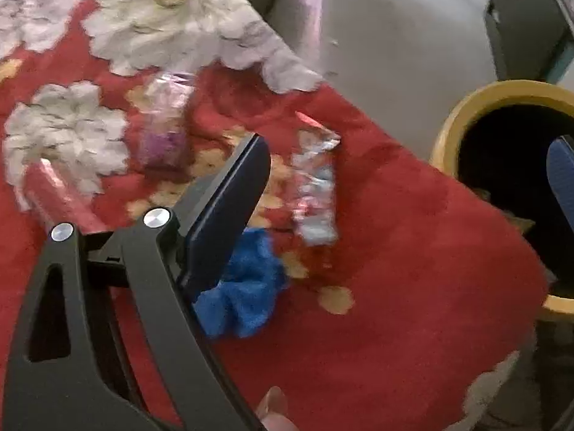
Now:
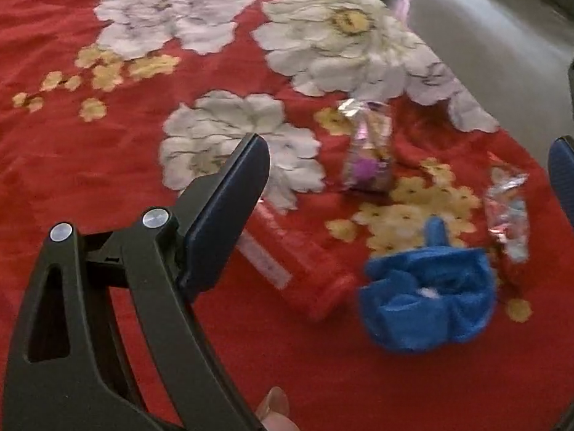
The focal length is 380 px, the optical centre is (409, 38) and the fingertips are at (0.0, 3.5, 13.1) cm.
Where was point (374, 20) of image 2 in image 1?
out of view
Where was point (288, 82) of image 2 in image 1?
[107, 65]
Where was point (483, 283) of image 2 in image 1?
[263, 271]
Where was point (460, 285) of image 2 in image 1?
[241, 272]
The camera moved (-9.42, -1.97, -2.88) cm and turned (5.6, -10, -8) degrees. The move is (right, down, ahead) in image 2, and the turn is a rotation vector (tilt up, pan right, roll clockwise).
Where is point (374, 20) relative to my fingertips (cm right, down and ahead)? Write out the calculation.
Same point in image 1: out of view, so can't triangulate
Depth ≈ 35.9 cm
Right of the camera = (x - centre x) * depth / focal length = (374 - 409) * 35.9 / 380 = -3.3 cm
Down from the camera = (y - centre y) * depth / focal length = (20 - 38) * 35.9 / 380 = -1.7 cm
From the fingertips = (right, down, depth) - fingertips = (-3.3, -1.7, 35.9) - (0.0, 3.5, 13.1) = (-3.3, -5.2, 22.8) cm
Would the fingertips close on that exact spot? no
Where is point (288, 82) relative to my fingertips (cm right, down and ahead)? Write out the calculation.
Same point in image 1: (107, 65)
Lens distortion: too large to triangulate
Depth ≈ 27.8 cm
Right of the camera ≈ -9.2 cm
Down from the camera ≈ 3.3 cm
From the fingertips = (right, down, depth) - fingertips = (-9.2, 3.3, 27.8) - (0.0, 3.5, 13.1) = (-9.2, -0.2, 14.7) cm
Would the fingertips close on that exact spot? no
